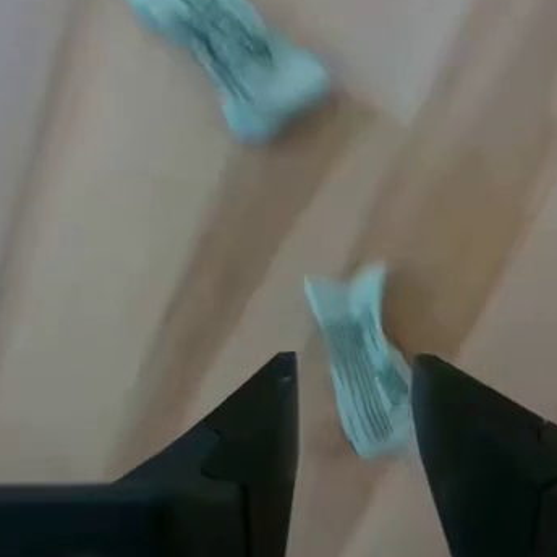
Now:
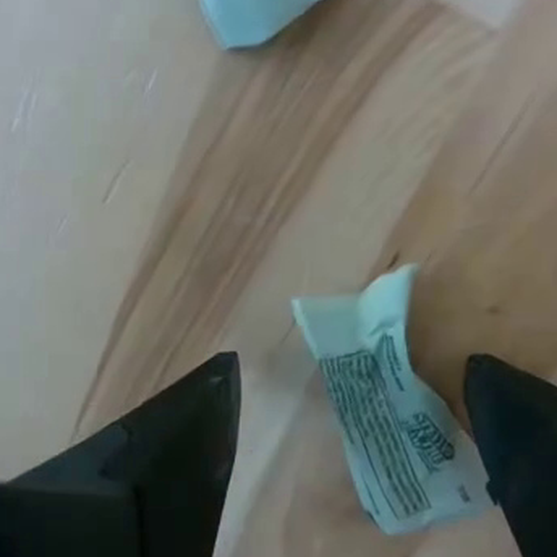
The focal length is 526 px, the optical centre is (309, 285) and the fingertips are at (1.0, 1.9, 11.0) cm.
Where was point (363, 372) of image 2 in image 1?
[351, 335]
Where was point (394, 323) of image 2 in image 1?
[372, 304]
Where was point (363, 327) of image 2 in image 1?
[352, 306]
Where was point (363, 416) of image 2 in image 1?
[350, 365]
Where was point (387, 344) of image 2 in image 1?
[368, 317]
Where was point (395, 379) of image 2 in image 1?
[373, 342]
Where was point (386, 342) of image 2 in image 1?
[367, 316]
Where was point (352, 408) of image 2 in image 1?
[342, 359]
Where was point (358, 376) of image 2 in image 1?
[348, 337]
